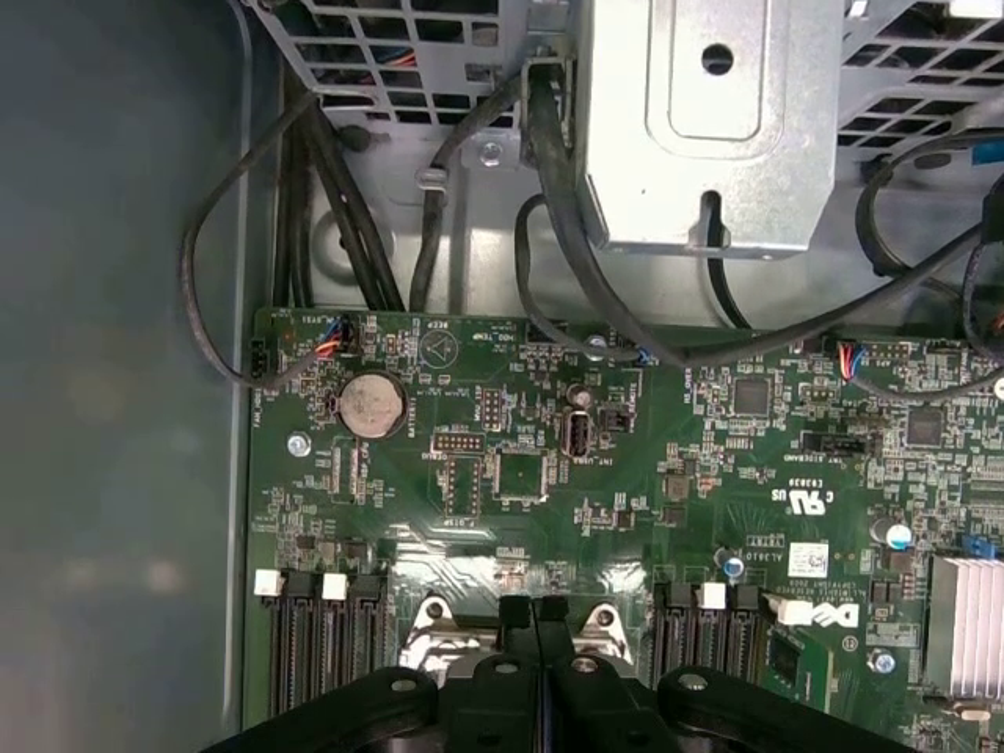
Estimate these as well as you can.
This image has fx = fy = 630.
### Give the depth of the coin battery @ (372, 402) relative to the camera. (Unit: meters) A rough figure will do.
~0.20 m.

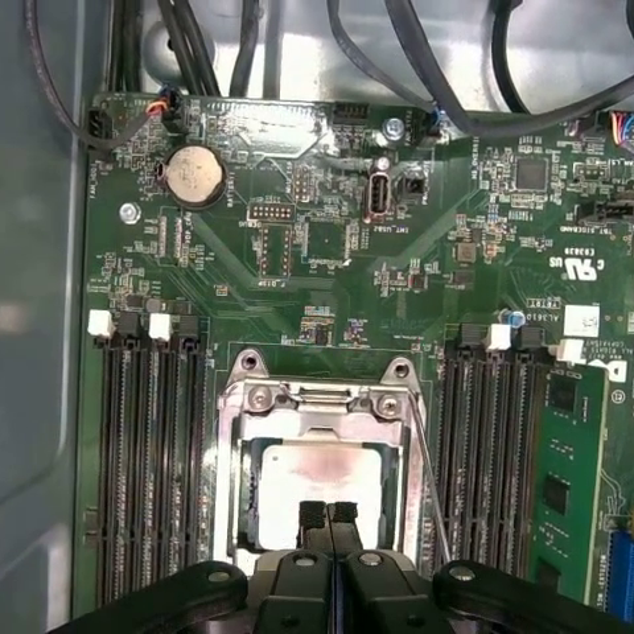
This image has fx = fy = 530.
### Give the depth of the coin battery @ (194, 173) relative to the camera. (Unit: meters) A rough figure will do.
~0.18 m.

